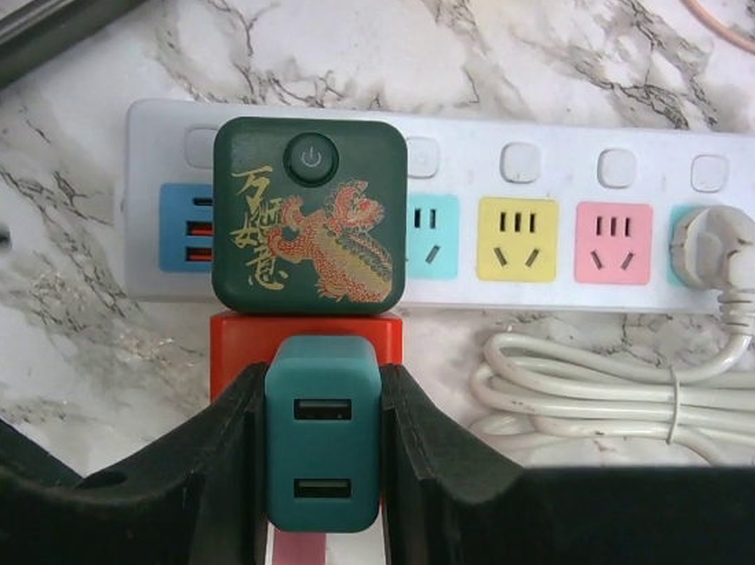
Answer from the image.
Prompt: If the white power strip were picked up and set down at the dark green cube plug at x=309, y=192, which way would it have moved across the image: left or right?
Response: left

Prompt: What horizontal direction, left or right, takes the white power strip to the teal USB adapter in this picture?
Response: left

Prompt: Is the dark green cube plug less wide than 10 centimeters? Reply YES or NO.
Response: YES

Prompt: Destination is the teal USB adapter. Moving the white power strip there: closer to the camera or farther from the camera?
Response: closer

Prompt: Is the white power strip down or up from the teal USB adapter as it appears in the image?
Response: up

